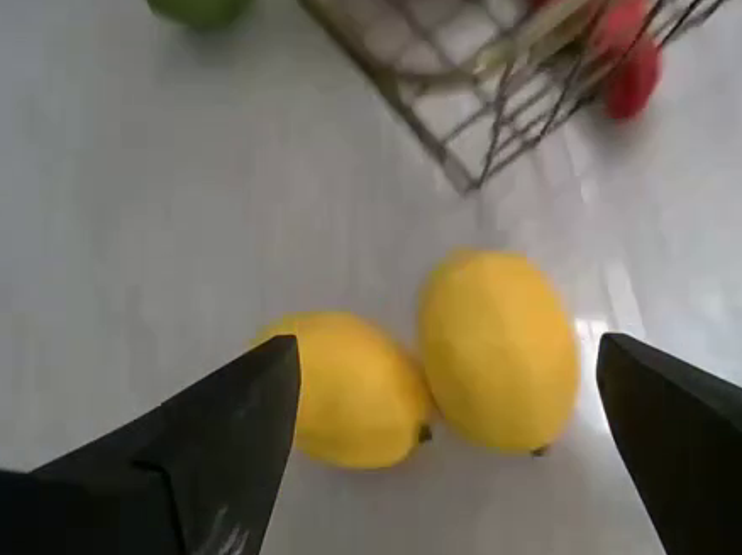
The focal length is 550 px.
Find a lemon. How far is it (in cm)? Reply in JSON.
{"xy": [495, 330], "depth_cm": 16.2}
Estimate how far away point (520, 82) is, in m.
0.244
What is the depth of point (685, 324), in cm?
20.1
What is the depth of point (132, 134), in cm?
28.9
